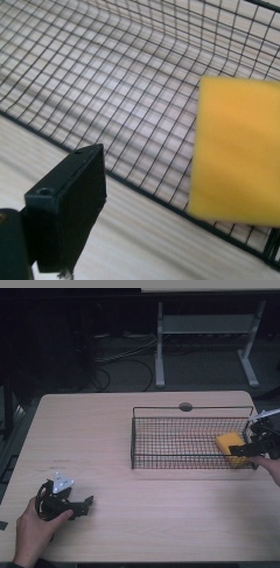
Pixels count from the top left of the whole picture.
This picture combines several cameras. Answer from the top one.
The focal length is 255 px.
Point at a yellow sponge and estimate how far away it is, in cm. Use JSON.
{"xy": [242, 152], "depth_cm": 17.7}
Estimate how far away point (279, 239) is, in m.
0.184
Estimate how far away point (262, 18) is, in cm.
25.2
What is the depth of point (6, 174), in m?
0.213
